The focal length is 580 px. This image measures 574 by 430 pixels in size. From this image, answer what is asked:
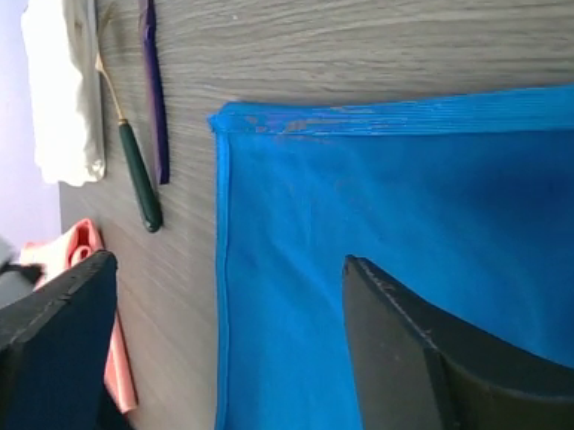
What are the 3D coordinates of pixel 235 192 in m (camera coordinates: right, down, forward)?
(-0.025, -0.011, 0.275)

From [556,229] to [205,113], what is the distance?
20.8 centimetres

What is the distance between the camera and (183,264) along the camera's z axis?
0.362 meters

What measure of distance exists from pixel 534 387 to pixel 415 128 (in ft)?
0.381

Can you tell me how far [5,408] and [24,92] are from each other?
76.7 centimetres

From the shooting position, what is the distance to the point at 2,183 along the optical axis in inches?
30.13

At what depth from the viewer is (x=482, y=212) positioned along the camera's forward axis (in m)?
0.158

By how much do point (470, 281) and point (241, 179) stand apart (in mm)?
132

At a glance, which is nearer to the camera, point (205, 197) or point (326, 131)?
point (326, 131)

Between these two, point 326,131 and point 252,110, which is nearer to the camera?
point 326,131

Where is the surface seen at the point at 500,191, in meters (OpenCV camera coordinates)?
(0.054, -0.006, 0.152)

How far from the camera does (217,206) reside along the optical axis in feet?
0.954

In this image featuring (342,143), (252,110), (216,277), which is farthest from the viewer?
(216,277)

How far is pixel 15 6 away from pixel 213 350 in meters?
0.608

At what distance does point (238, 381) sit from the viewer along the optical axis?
0.293 meters

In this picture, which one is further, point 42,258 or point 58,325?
point 42,258

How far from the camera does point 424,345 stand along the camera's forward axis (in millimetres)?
90

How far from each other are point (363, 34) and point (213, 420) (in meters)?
0.244

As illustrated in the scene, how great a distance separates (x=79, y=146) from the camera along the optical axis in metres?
0.492

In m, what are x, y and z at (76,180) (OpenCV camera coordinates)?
(-0.205, -0.033, 0.552)

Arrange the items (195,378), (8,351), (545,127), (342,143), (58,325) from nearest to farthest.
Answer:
(8,351) < (58,325) < (545,127) < (342,143) < (195,378)

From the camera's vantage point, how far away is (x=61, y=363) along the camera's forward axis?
0.335 feet

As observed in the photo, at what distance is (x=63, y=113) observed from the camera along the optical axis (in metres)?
0.512
